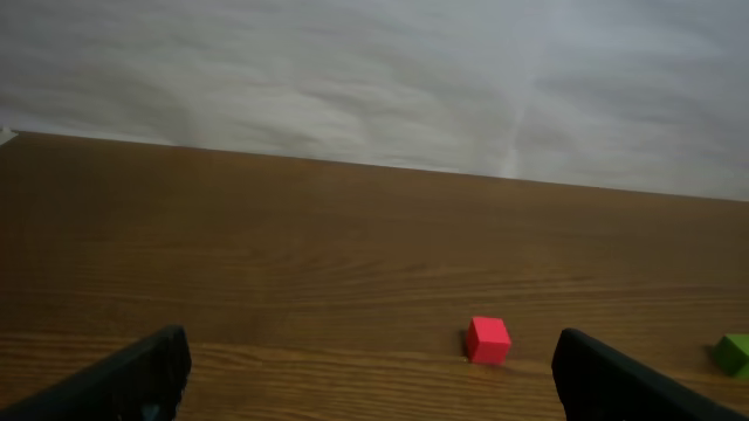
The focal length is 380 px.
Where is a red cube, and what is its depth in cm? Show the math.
Position in the image: (487, 338)
Edges: (488, 318), (488, 364)
Size in pixels = 364 - 318 = 46 px
True size ≈ 3.6 cm
Depth = focal length · true size / size in pixels = 380 · 3.6 / 46 = 29.7 cm
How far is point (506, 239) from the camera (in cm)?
48.4
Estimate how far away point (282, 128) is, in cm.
60.4
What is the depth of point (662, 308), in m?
0.401
